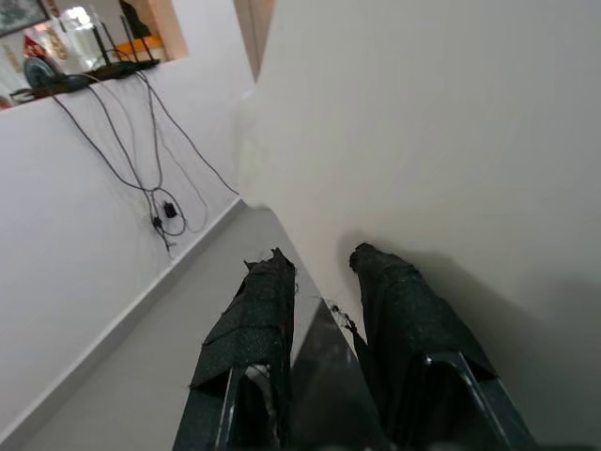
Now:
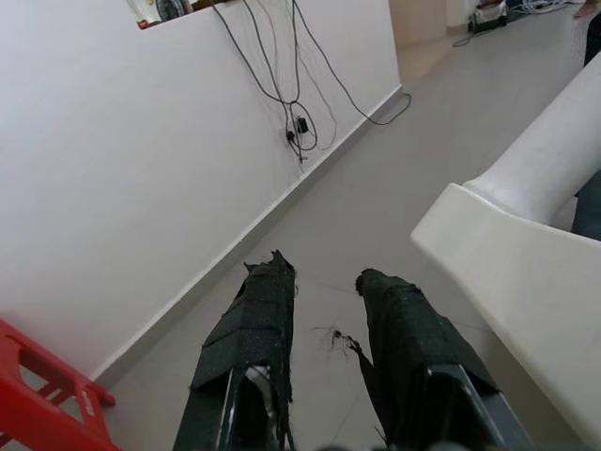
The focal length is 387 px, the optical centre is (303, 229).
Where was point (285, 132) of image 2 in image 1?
[151, 219]
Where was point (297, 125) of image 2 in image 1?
[162, 211]
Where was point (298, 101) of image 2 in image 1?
[161, 187]
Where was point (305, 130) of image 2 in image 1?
[173, 214]
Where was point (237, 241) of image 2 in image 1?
[93, 347]
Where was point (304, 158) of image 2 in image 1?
[172, 244]
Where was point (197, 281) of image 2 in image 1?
[36, 406]
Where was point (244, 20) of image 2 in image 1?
[95, 110]
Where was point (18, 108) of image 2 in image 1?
out of view
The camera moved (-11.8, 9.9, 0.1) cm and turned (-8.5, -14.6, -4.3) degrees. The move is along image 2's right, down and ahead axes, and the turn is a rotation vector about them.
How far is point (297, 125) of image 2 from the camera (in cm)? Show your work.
Same point in image 1: (162, 211)
Lens distortion: small
With the camera's turn undone = (162, 211) rotated by (8.5, 14.6, 4.3) degrees = (269, 148)
Disparity in x = 269 - 297 = -28 px
Pixels from centre = 269 - 303 = -34 px
Depth = (focal length × move right - pixels from centre × move ahead) / disparity = (387 × (-11.8) - (-34) × 0.1) / (-28) = (-4566.6 - (-3.4)) / (-28) = -4563.2 / (-28) = 163.0 cm
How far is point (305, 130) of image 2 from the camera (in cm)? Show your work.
Same point in image 1: (173, 214)
Lens distortion: small
With the camera's turn undone = (173, 214) rotated by (8.5, 14.6, 4.3) degrees = (278, 152)
Disparity in x = 278 - 305 = -27 px
Pixels from centre = 278 - 303 = -25 px
Depth = (focal length × move right - pixels from centre × move ahead) / disparity = (387 × (-11.8) - (-25) × 0.1) / (-27) = (-4566.6 - (-2.5)) / (-27) = -4564.1 / (-27) = 169.0 cm
